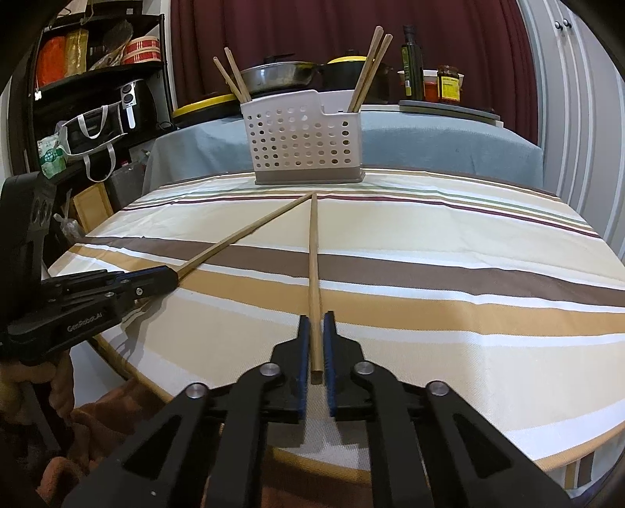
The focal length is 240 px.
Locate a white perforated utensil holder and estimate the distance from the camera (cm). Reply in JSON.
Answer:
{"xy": [300, 144], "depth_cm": 32.8}

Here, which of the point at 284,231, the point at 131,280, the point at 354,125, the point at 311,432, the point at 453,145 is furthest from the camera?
the point at 453,145

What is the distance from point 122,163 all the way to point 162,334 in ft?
3.493

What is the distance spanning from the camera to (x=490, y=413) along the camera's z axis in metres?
0.072

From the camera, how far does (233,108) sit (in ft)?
2.437

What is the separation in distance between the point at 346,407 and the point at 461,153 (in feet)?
1.900

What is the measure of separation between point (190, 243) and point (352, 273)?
18.3 centimetres

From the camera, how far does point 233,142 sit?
0.608 metres

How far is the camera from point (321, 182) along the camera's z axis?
1.159 ft

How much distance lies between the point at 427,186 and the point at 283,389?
0.330 m

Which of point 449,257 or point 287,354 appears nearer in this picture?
point 287,354

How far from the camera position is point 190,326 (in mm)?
141

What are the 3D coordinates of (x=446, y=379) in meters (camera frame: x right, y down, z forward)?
(0.064, 0.056, 0.095)

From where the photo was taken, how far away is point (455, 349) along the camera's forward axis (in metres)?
0.106

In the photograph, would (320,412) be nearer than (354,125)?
Yes

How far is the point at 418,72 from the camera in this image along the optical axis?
0.470 m

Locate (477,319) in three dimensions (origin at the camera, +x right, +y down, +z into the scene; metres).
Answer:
(0.098, 0.034, 0.119)

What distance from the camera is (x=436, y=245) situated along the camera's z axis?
0.186m
